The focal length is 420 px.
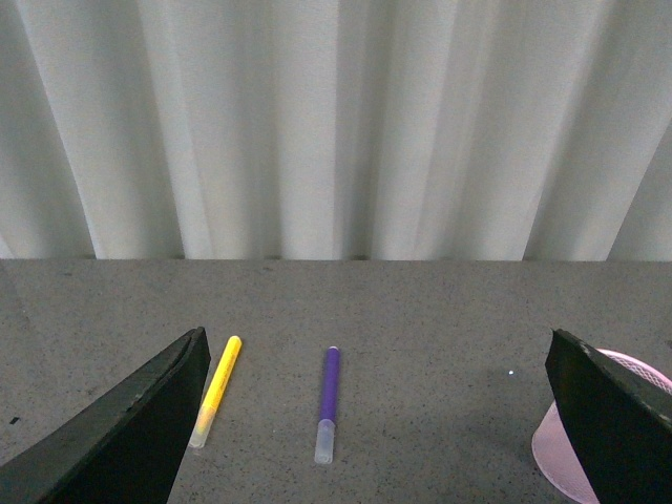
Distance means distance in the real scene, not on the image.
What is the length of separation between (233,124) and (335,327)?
287 millimetres

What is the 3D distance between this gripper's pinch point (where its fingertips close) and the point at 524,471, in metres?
0.34

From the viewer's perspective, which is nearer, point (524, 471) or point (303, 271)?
point (524, 471)

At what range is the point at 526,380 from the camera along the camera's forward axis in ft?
1.48

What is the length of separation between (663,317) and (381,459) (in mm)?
454

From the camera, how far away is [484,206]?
2.067 feet

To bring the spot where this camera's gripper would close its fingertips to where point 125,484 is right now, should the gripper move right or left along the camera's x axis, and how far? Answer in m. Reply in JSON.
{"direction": "left", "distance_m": 0.044}

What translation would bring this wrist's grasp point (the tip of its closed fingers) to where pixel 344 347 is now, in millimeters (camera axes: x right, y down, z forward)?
(2, 81, 381)

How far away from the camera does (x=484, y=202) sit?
627mm

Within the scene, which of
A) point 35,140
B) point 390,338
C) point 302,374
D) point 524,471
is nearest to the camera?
point 524,471

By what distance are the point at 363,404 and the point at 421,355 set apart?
0.326ft

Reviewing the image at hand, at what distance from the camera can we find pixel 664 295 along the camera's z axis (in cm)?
60.1

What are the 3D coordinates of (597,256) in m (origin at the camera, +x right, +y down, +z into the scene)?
(0.432, -0.002, 0.685)

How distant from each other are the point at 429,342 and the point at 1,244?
2.032 feet

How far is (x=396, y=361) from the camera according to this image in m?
0.47

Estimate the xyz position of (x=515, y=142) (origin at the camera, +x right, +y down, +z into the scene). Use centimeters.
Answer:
(24.4, -15.8, 56.8)

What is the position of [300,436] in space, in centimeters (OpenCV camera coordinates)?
(-3.2, 16.3, 38.2)

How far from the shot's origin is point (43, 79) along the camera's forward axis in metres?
0.47

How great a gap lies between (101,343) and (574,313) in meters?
0.59

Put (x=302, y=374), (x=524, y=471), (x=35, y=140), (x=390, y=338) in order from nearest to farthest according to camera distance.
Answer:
1. (x=524, y=471)
2. (x=302, y=374)
3. (x=390, y=338)
4. (x=35, y=140)

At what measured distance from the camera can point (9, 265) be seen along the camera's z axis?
0.60 m

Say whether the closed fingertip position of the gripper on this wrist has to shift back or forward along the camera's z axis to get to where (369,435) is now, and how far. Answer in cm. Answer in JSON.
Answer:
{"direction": "forward", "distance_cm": 28.4}

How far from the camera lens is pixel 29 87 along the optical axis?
1.684ft

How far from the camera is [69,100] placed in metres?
0.49

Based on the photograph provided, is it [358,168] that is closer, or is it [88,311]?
[88,311]

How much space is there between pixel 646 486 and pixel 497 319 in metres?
0.49

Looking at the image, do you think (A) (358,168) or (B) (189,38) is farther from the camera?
(A) (358,168)
